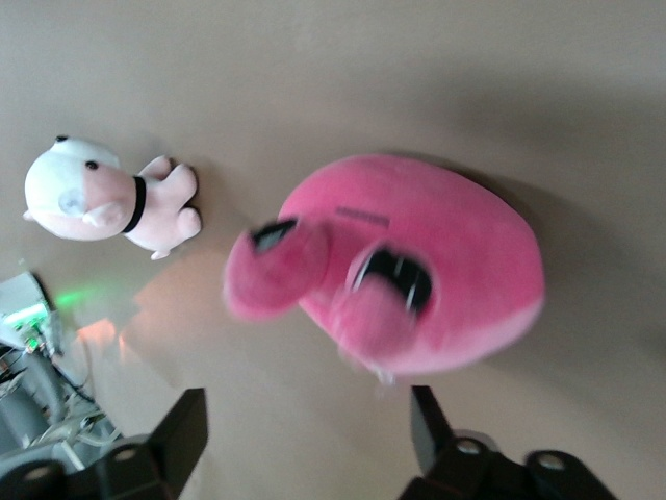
<question>Next: pixel (526, 228) or pixel (260, 423), which is closer to the camera?</question>
<answer>Pixel (526, 228) is closer to the camera.</answer>
<question>For pixel (370, 63) and pixel (135, 29), which is farther from the camera?</question>
<answer>Pixel (135, 29) is more distant.</answer>
<question>How far is pixel (590, 327) from me, looking through this camera?</question>
<answer>Somewhere near 285 mm.</answer>
<question>Distance of pixel (318, 217) from the lens?</question>
<answer>Maybe 218 mm.</answer>
<question>What's the distance from my viewpoint to pixel (381, 477)?</question>
<answer>I'd estimate 461 mm.</answer>
<question>Say how far pixel (135, 29) is from pixel (260, 423).</question>
<answer>557 mm or so.</answer>
<question>Between pixel (370, 63) and pixel (526, 228), what's the distance?</question>
<answer>183 mm</answer>
